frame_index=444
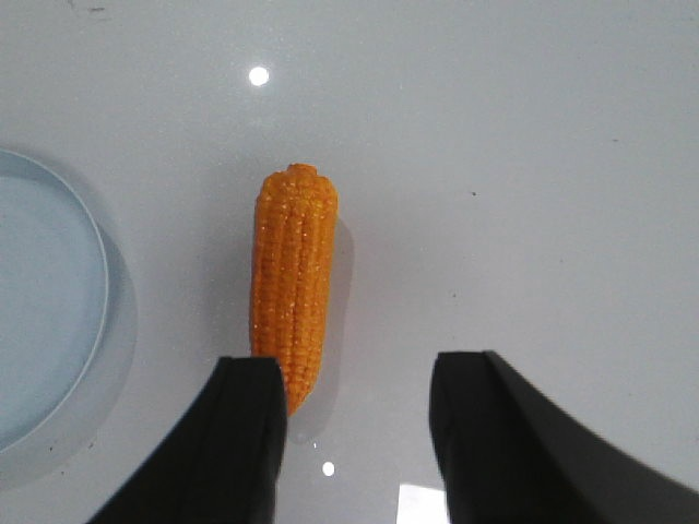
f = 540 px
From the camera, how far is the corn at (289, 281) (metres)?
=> About 0.286 meters
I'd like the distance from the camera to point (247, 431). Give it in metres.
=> About 0.089 meters
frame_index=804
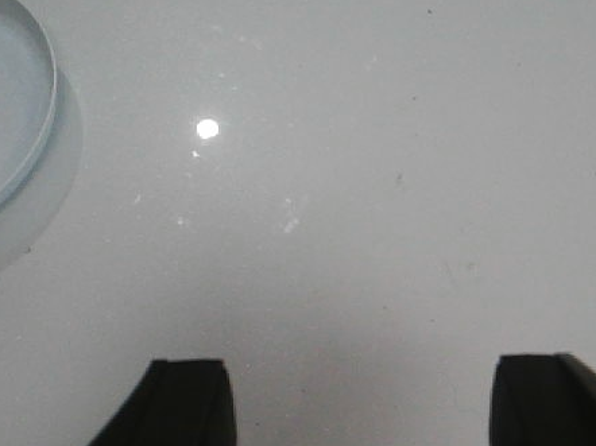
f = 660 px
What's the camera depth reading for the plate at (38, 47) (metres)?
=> About 0.413 meters
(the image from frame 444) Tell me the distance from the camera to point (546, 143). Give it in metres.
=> About 0.341 meters
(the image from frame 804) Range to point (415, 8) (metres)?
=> About 0.413 meters
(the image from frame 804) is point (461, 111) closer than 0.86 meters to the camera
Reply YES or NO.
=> YES
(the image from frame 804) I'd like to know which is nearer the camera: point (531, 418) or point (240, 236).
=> Point (531, 418)
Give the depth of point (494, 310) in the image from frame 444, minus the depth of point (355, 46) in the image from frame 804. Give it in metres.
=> -0.083 meters
